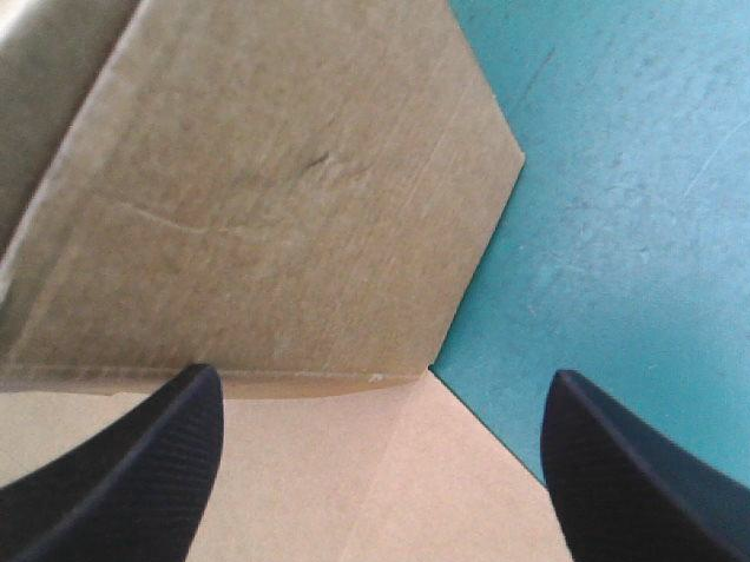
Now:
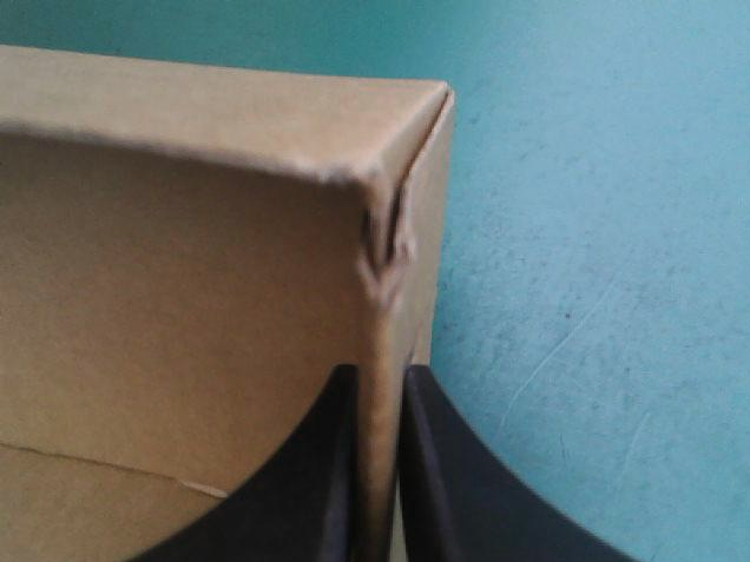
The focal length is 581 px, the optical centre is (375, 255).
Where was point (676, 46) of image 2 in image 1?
out of view
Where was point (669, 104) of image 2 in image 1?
out of view
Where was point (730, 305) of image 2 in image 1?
out of view
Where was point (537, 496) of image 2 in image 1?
on the gripper
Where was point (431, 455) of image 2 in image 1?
on the gripper
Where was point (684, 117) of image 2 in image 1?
out of view
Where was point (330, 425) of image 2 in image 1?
on the gripper
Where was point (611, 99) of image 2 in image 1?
out of view
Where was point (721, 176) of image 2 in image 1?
out of view
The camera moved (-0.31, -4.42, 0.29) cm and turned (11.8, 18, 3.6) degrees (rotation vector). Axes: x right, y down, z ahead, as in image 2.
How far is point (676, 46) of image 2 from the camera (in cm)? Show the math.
Same point in image 1: out of view, so can't triangulate
Estimated depth: about 26.4 cm
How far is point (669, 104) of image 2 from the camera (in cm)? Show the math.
Same point in image 1: out of view, so can't triangulate
Estimated depth: about 25.7 cm
